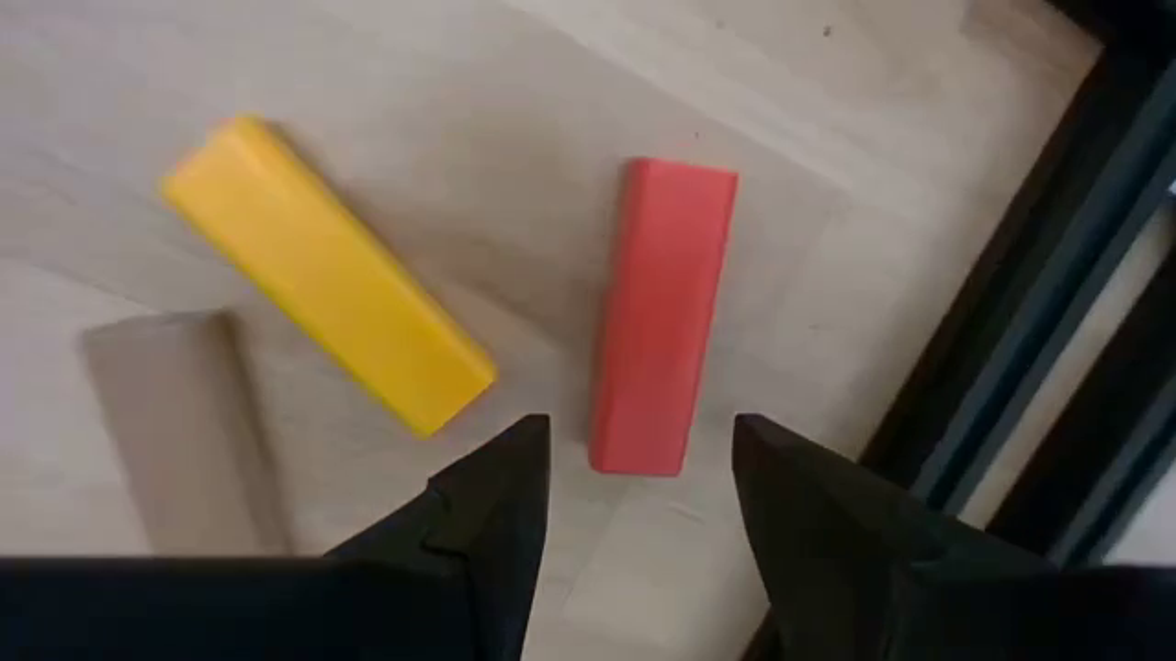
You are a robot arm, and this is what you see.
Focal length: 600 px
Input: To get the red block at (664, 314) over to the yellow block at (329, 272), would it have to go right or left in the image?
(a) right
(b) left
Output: (b) left
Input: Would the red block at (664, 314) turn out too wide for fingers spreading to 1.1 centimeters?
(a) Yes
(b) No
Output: (a) Yes
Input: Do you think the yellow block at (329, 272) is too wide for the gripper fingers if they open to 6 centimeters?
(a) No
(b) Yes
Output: (a) No
